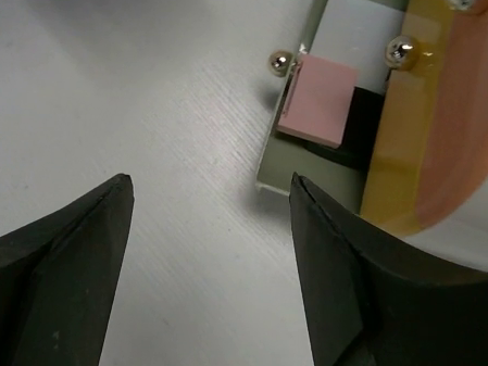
Prompt: Which way, and how far, should the hand shift sideways to be centered on the flat pink square at 315,113? Reply in plain English.
Response: I'd say 7.5 cm to the right.

Prompt: How far forward of the tool tip is the flat pink square at 315,113, along the tool axis? Reply in plain English.
Response: The flat pink square at 315,113 is 15.0 cm ahead.

